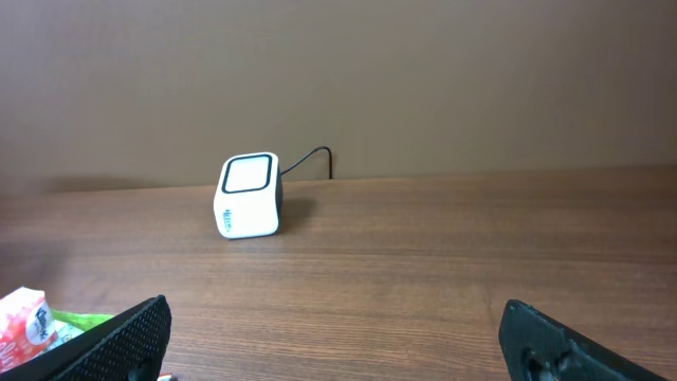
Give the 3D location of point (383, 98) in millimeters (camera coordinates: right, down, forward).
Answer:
(80, -151, 570)

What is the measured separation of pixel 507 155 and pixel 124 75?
697 mm

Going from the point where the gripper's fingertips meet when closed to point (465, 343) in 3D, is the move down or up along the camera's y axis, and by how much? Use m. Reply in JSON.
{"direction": "down", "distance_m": 0.099}

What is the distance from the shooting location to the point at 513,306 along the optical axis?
0.089 meters

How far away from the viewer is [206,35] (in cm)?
56.8

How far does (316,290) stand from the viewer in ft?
1.248

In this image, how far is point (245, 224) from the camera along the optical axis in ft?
1.603

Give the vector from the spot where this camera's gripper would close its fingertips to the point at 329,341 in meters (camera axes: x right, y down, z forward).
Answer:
(-0.005, 0.106, 0.222)

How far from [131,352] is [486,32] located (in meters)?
0.569

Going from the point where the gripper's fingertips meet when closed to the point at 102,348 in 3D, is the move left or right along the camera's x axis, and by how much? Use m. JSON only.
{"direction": "left", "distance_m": 0.047}

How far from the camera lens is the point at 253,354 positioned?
1.030 feet

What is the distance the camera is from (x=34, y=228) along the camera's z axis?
24.45 inches

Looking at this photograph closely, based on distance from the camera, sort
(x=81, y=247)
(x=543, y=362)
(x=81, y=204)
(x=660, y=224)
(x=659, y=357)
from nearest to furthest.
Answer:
(x=543, y=362)
(x=659, y=357)
(x=660, y=224)
(x=81, y=247)
(x=81, y=204)

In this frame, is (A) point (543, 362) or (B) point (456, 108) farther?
(B) point (456, 108)

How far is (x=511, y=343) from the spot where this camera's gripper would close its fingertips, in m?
0.047

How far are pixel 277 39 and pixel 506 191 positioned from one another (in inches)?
17.09

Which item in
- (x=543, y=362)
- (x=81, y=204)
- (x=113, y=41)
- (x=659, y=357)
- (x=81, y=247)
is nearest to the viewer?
(x=543, y=362)

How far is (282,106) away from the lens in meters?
0.604

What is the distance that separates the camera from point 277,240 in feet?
1.586

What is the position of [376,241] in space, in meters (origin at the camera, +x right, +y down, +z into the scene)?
(0.054, 0.068, 0.451)

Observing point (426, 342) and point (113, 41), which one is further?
point (113, 41)

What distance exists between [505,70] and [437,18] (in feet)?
0.429

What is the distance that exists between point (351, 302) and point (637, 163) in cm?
53.8

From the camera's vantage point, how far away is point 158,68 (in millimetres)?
608

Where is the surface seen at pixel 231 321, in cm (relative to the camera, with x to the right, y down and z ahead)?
(-10.8, 13.6, 35.5)

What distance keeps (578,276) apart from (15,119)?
1.009 m

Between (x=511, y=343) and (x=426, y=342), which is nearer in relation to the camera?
(x=511, y=343)
